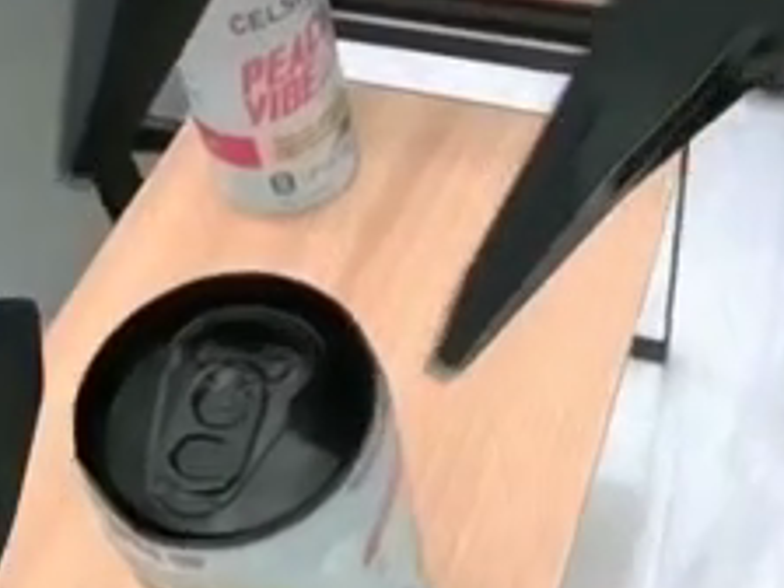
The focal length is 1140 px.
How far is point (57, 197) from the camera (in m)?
1.88
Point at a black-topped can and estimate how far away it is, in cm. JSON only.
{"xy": [232, 414], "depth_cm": 20.3}
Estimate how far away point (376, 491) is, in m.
0.20
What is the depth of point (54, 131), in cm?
200.2
